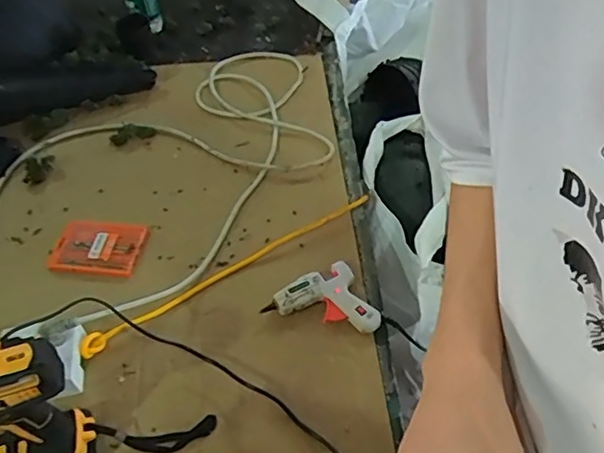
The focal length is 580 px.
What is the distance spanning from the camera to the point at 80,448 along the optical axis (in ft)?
2.186

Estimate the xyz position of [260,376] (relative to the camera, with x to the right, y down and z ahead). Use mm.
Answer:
(-51, 193, 750)

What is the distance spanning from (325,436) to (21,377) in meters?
0.336

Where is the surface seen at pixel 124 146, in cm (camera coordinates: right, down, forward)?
(-31.9, -14.5, 108.3)

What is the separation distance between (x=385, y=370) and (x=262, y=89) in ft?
2.113

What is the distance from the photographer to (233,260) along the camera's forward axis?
0.874 m

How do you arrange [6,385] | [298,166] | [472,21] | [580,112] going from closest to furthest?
[580,112] < [472,21] < [6,385] < [298,166]

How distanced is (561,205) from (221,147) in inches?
31.49

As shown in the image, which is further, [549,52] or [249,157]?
[249,157]

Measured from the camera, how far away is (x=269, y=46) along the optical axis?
123.7 cm

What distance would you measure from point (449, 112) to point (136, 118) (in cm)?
82.9

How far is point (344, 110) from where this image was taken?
107.8 centimetres

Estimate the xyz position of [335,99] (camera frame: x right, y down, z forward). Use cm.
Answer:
(6.7, -24.4, 110.6)

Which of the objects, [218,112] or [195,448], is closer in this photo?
[195,448]

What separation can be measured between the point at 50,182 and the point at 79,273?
0.239 metres

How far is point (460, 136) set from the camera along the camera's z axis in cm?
41.2

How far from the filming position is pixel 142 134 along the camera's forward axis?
109.2cm

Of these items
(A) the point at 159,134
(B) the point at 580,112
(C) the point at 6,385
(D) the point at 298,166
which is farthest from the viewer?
(A) the point at 159,134

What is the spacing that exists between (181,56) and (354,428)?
2.926 ft

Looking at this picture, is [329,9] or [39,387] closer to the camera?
[39,387]

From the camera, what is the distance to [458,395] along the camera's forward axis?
0.327 metres

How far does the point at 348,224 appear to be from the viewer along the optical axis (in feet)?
2.947

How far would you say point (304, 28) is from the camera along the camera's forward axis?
1.269 metres
